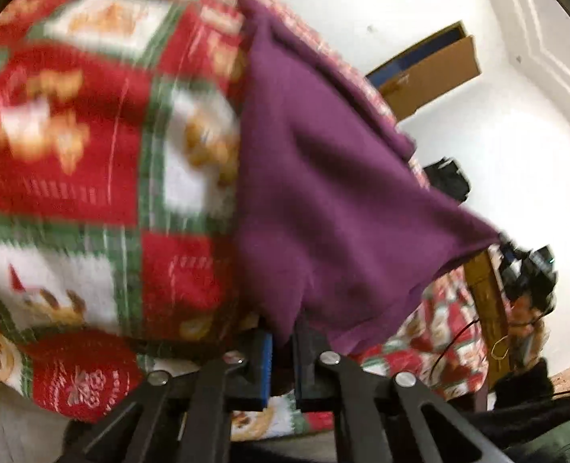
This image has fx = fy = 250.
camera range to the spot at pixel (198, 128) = 4.1 inches
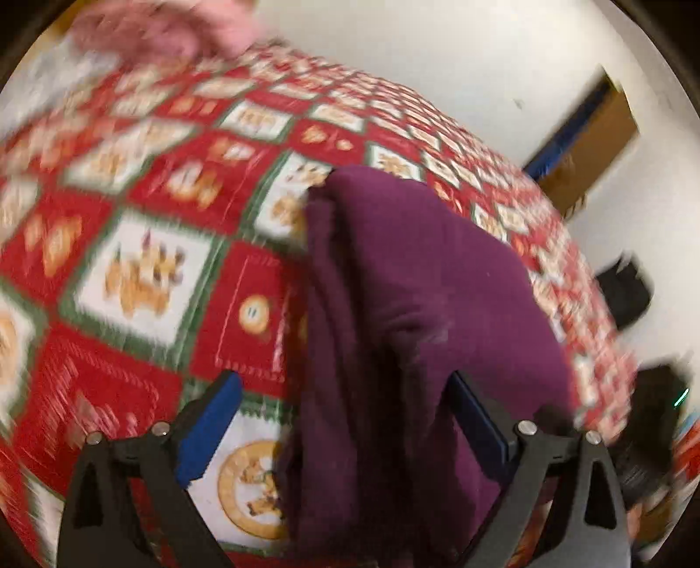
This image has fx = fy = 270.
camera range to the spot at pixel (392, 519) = 3.5 inches
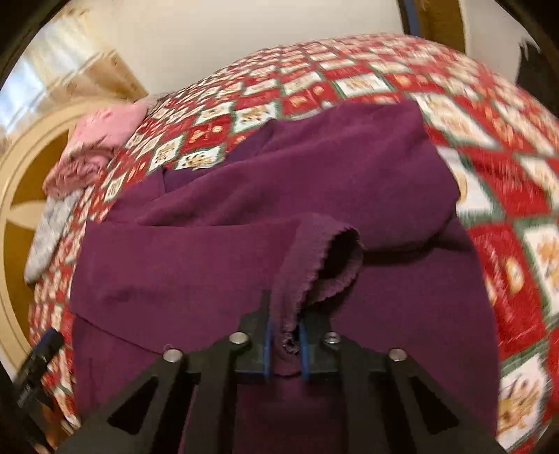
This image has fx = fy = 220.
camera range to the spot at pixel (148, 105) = 34.9 inches
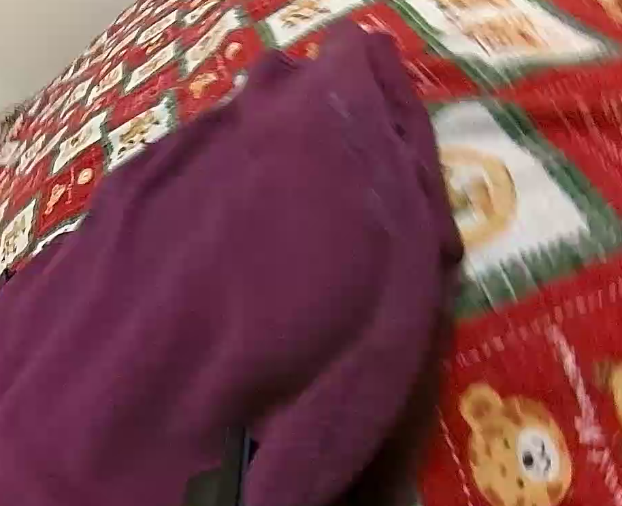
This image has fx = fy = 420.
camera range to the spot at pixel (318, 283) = 4.9 inches
